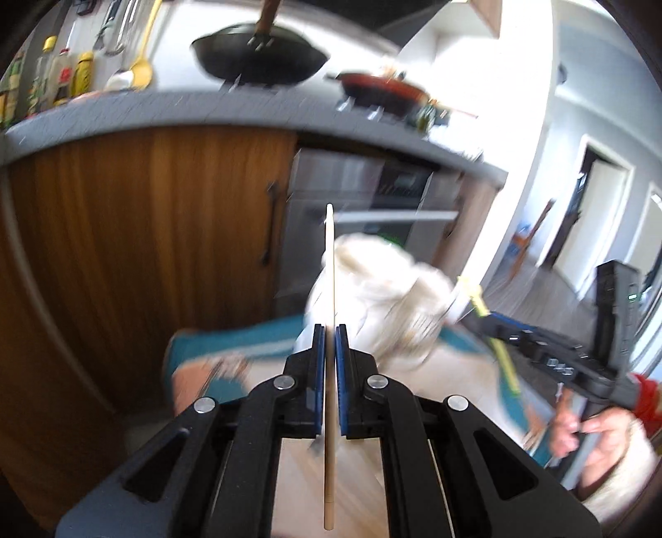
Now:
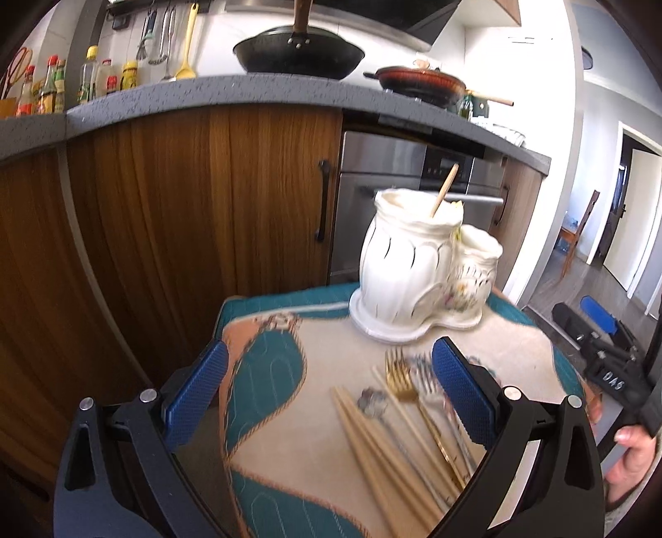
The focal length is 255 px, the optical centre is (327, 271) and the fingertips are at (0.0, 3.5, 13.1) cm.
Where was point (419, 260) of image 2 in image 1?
[370, 319]
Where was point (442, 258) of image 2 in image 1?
[393, 315]
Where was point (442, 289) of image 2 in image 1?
[391, 340]
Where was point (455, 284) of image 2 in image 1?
[405, 332]
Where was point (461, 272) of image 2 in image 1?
[411, 322]
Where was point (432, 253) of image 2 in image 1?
[383, 313]
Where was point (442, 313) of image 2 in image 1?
[390, 355]
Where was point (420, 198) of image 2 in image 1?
[371, 248]
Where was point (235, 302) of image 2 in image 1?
[183, 341]
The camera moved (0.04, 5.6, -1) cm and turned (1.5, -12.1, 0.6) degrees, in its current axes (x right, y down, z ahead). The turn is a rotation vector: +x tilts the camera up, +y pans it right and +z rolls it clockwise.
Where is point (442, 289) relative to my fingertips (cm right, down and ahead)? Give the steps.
Same point in image 1: (391, 340)
Lens distortion: small
Without the rotation = (391, 340) rotated by (-1.5, 12.1, -0.6) degrees = (454, 352)
Parallax in y = 352 - 289 = 63 px
Pixels from centre = 352 - 271 = 81 px
Depth = (focal length × move down - pixels from centre × move ahead) / parallax = (255 × 5.6 - 81 × (-1)) / 63 = (1428 - (-81)) / 63 = 1509 / 63 = 24.0 cm
Right of the camera ≈ 11.7 cm
Down from the camera ≈ 1.9 cm
From the fingertips = (right, down, depth) - fingertips = (11.7, 1.9, 24.0) - (0.0, 3.5, 13.1) = (11.7, -1.6, 10.9) cm
Is that point where the fingertips would close? no
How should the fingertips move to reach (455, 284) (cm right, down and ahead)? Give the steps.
Same point in image 1: (405, 332)
Lens distortion: small
Without the rotation = (405, 332) rotated by (-1.5, 12.1, -0.6) degrees = (471, 344)
Parallax in y = 344 - 284 = 60 px
Pixels from centre = 344 - 271 = 73 px
Depth = (focal length × move down - pixels from centre × move ahead) / parallax = (255 × 5.6 - 73 × (-1)) / 60 = (1428 - (-73)) / 60 = 1501 / 60 = 25.0 cm
Right of the camera ≈ 13.8 cm
Down from the camera ≈ 1.4 cm
From the fingertips = (right, down, depth) - fingertips = (13.8, 1.4, 25.0) - (0.0, 3.5, 13.1) = (13.8, -2.1, 11.9) cm
Is that point where the fingertips would close? no
